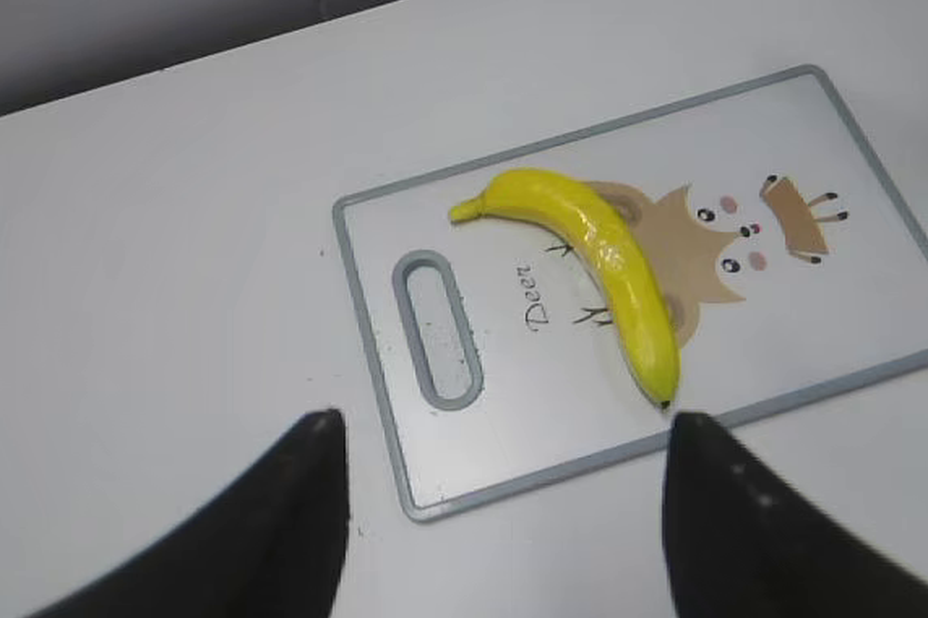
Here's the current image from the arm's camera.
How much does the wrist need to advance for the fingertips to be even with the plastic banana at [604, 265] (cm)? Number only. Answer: 35.9
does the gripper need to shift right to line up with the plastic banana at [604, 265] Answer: Yes.
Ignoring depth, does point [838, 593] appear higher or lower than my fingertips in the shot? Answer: Lower.
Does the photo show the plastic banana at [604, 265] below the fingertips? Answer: No.
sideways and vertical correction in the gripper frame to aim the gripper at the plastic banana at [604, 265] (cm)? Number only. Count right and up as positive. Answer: [6.7, -10.6]
